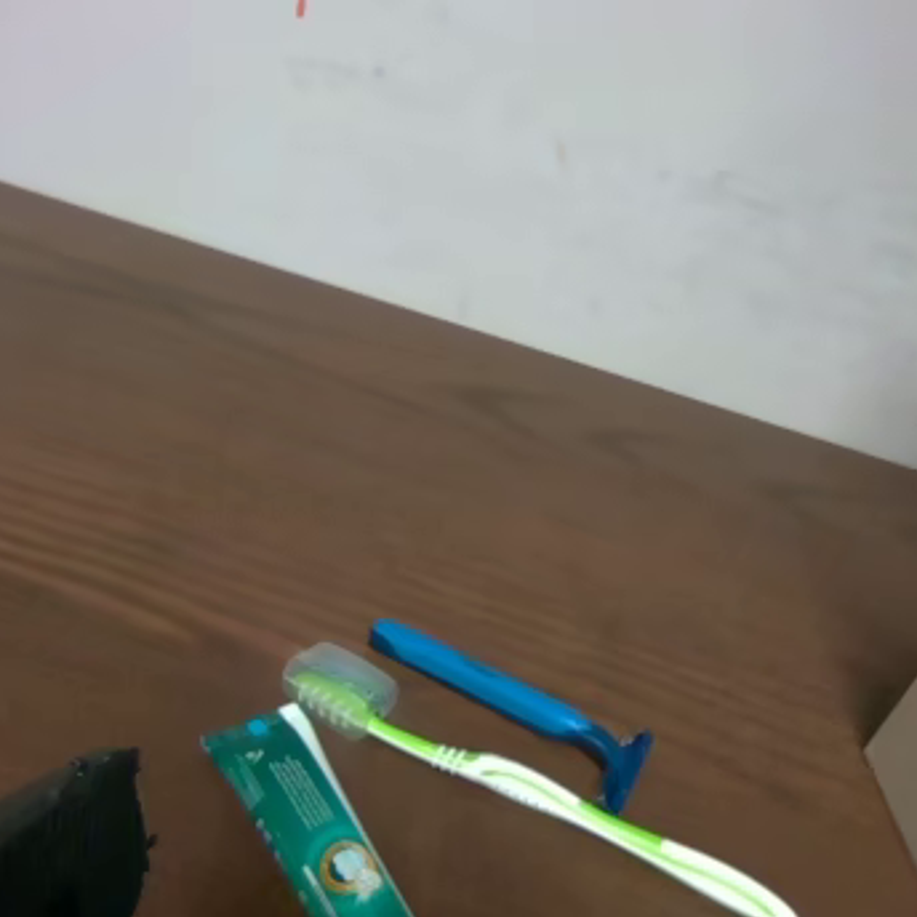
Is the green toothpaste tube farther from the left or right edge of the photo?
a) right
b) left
a
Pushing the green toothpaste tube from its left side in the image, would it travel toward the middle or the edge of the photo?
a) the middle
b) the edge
a
